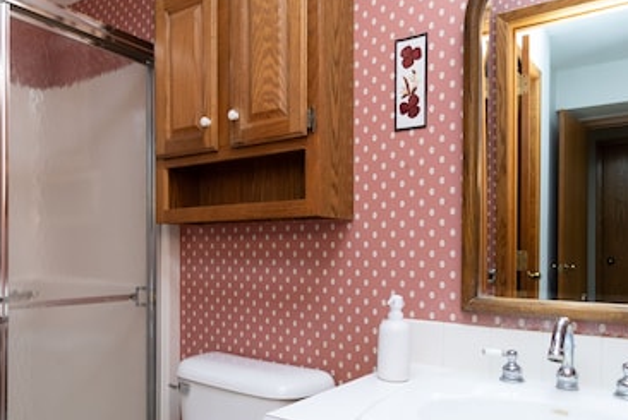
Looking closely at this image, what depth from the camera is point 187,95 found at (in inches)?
62.2

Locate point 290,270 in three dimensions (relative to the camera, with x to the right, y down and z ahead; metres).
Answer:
(-0.07, 0.19, 1.58)

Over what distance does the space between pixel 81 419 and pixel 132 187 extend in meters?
0.81

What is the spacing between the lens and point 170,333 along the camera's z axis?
1.85 meters

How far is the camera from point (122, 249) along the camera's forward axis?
1.80 m

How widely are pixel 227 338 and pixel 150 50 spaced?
106cm

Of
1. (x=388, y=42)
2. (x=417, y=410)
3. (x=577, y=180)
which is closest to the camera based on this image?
(x=417, y=410)

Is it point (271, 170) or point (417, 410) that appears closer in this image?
point (417, 410)

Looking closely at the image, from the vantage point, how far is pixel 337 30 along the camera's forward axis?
145 centimetres

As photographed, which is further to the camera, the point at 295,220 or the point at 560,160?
the point at 295,220

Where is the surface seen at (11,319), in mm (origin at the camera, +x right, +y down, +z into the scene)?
(-879, 319, 1455)

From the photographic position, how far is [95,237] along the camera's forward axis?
171 centimetres

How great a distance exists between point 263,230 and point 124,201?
1.78ft

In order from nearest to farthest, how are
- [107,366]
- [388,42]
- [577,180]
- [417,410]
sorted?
[417,410]
[577,180]
[388,42]
[107,366]

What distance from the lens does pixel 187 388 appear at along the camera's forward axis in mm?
1482

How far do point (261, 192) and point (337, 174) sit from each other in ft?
0.98

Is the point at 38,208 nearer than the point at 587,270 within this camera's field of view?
No

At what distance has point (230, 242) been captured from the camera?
1726 millimetres

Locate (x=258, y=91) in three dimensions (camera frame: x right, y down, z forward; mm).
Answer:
(-152, -310, 1432)

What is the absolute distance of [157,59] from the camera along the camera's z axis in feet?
5.43

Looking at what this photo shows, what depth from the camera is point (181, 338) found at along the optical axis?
1840 mm

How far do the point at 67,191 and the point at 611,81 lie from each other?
150 centimetres

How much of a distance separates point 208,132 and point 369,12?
0.55 metres
